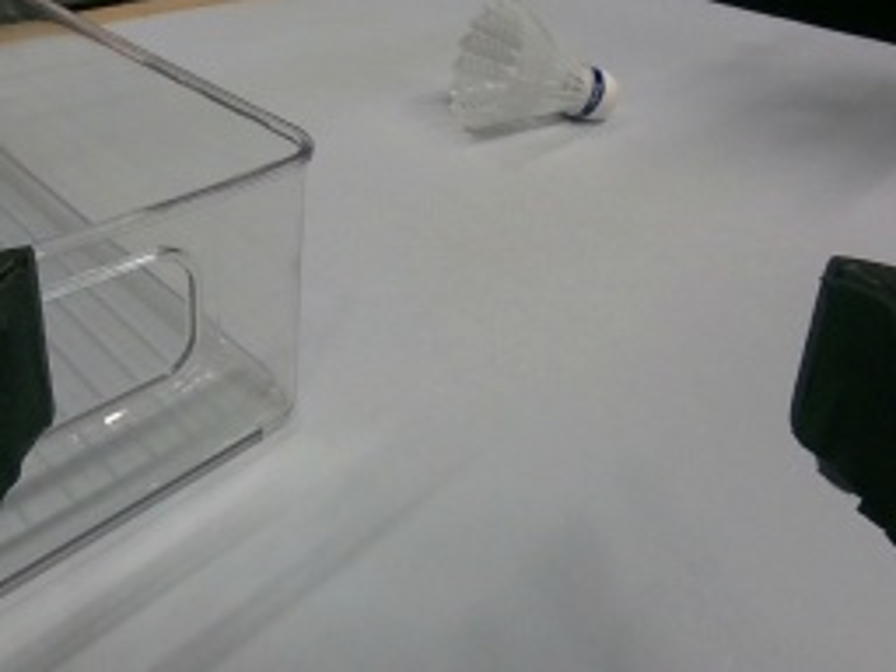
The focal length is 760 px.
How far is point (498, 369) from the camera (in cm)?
22.5
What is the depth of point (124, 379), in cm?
20.7
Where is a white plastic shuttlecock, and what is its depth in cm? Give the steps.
Location: (516, 82)
Edge pixels: (528, 7), (535, 118)
Span in the image = √((535 − 528)² + (118 − 7)²) = 111 px
Actual span ≈ 5.3 cm
Distance = focal length × actual span / span in the image = 760 × 5.3 / 111 = 36.3 cm
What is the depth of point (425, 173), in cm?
32.7
